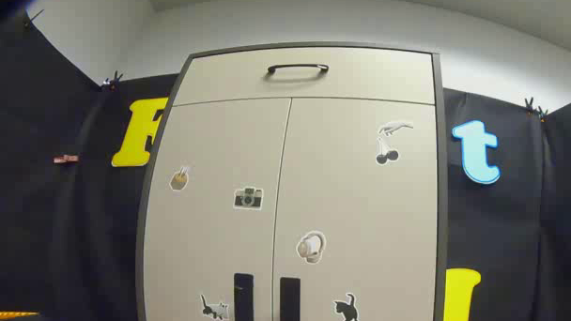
Which of these is closer to the viewer: the stickers at (310, 247) or the surface at (547, 310)? Answer: the stickers at (310, 247)
depth of the surface at (455, 260) relative to the surface at (240, 275), how much more
(Unit: centimetres) Roughly is fine. Answer: 54 centimetres
I'm trying to tell which is farther from the camera, the surface at (173, 304) or the surface at (401, 73). Answer: the surface at (401, 73)
So how far away from us is the surface at (480, 309) in this picture, in centimetres? Roughly is fine. Answer: 84 centimetres
